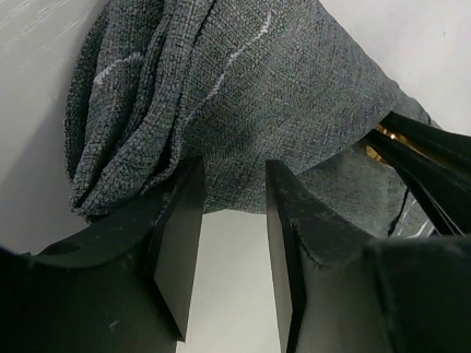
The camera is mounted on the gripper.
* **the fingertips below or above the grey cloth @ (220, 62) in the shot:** below
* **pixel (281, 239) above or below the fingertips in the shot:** below
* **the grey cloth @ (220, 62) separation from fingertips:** 4.1 centimetres
